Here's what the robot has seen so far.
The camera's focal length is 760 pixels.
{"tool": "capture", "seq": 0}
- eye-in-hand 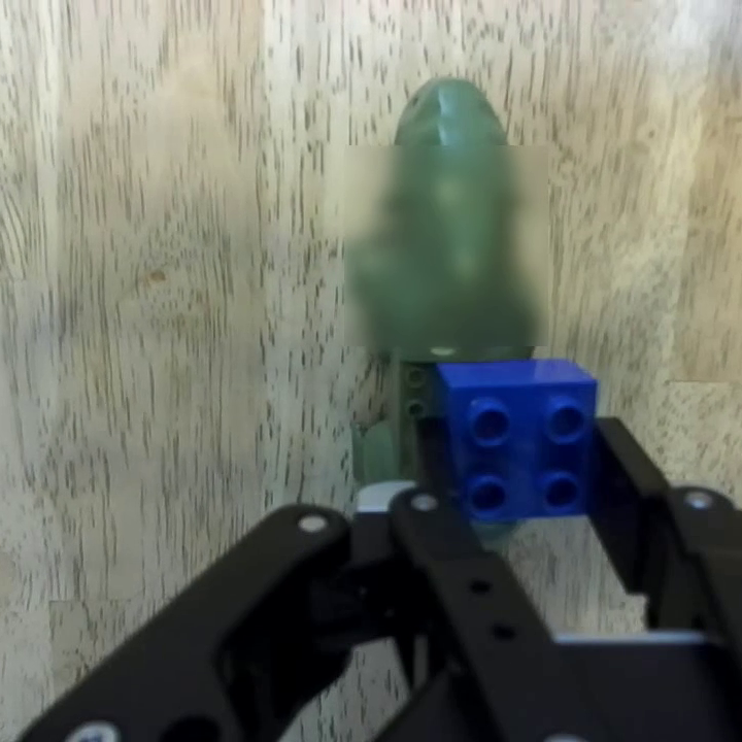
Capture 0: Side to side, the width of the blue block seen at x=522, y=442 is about three centimetres.
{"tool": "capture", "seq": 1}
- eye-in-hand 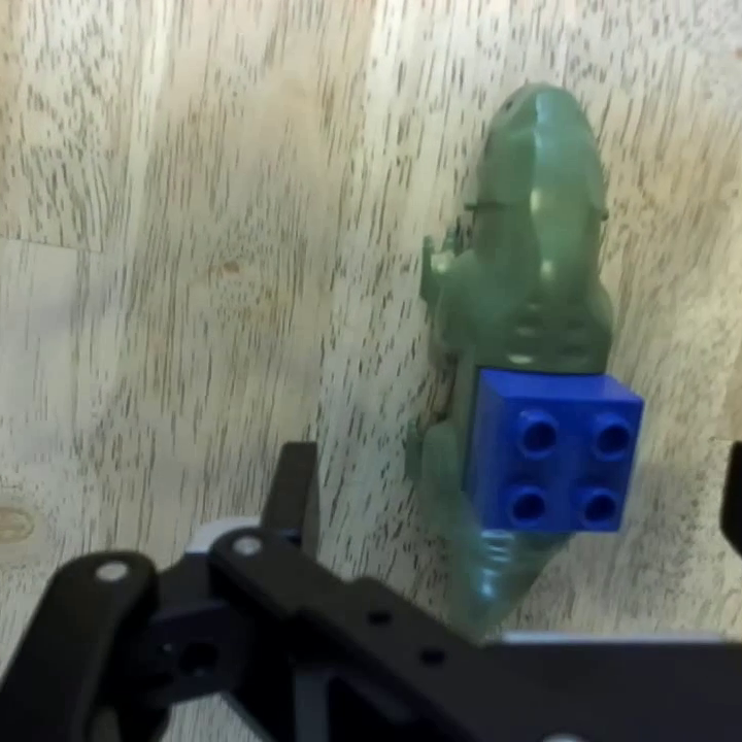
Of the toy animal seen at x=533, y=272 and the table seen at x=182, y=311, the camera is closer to the toy animal.
